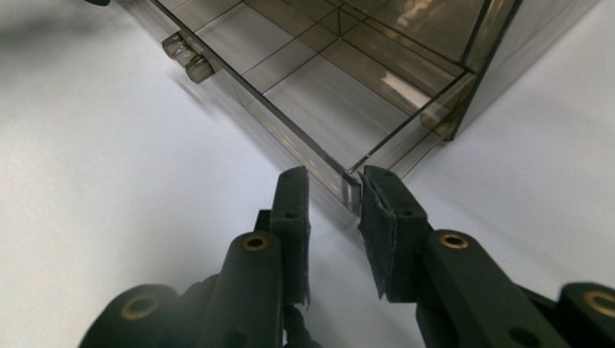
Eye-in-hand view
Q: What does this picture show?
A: It shows my black gripper jaws at the corner of a see-through, smoky-grey plastic container on a white surface.
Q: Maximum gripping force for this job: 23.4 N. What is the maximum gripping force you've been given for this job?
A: The maximum gripping force is 23.4 N.
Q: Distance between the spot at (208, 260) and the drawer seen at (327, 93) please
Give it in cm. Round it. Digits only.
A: 9
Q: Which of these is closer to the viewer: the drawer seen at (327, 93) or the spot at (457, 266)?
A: spot at (457, 266)
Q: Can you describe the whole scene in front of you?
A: A see-through, smoky-grey plastic container with divided sections rests on a plain white surface, with one corner pointing towards me. My two black gripper jaws, with brass-coloured rings at their joints, reach in from the bottom of the view towards that corner.
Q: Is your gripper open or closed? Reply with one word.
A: Open
